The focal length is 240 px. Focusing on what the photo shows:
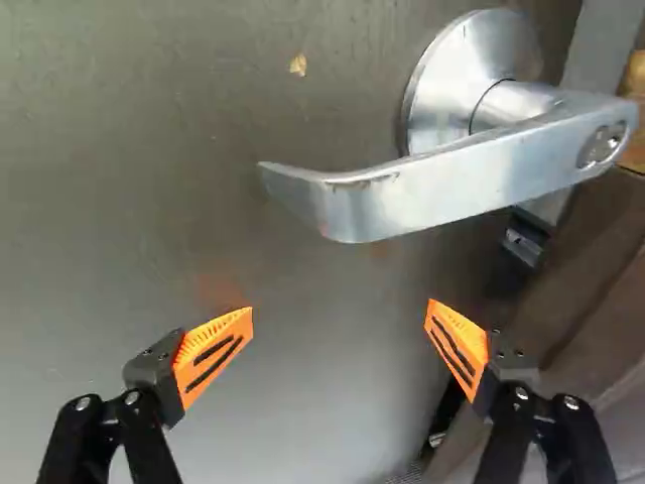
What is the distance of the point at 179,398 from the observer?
11.4 cm

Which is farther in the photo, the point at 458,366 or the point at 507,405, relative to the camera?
the point at 458,366

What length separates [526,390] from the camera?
0.109 meters

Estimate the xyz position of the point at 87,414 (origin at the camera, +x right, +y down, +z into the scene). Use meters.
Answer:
(-0.097, 0.065, 0.093)

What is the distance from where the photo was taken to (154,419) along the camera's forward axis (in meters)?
0.094

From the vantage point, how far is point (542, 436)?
102 mm

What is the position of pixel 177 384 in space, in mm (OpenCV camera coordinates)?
(-72, 62, 113)

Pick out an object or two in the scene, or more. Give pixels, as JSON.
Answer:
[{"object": "handle", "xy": [434, 195]}]

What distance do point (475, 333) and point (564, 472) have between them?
6.4 centimetres

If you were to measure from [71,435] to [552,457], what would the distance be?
0.628 feet

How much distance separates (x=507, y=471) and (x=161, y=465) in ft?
0.378

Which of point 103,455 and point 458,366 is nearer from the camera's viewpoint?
point 103,455

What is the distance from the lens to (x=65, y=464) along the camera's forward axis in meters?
0.076

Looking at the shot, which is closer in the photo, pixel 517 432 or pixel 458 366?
pixel 517 432

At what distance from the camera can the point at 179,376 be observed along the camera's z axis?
0.373ft

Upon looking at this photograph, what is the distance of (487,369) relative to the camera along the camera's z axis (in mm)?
115

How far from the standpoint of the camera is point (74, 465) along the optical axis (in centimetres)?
7.6

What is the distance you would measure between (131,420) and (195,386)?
0.107 feet
